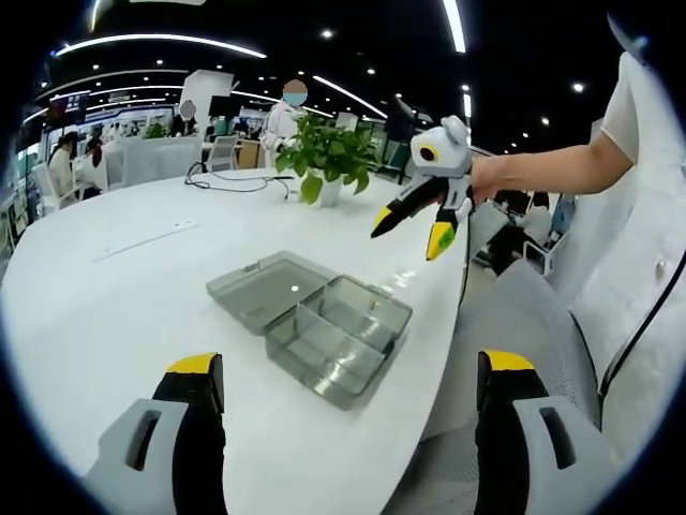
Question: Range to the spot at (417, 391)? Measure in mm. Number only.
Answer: 221

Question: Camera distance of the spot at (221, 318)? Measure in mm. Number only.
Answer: 250

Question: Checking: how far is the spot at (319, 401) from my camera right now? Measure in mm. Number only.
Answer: 190

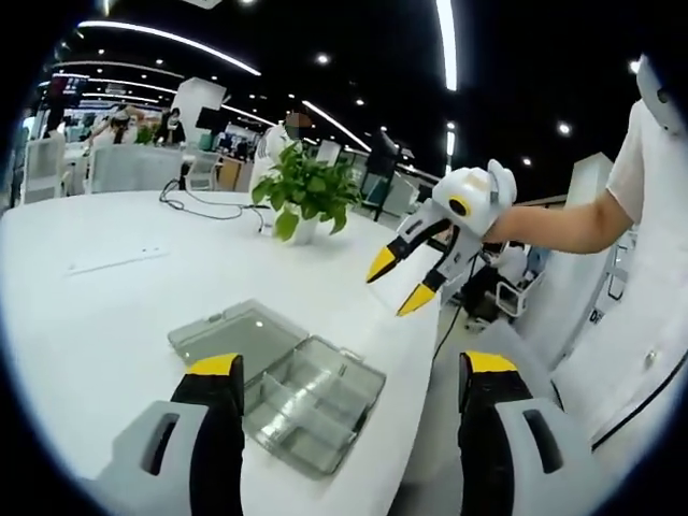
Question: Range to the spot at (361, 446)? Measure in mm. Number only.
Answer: 188

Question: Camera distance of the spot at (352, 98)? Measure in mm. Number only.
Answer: 3760

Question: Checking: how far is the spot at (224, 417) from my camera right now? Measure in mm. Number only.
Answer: 59

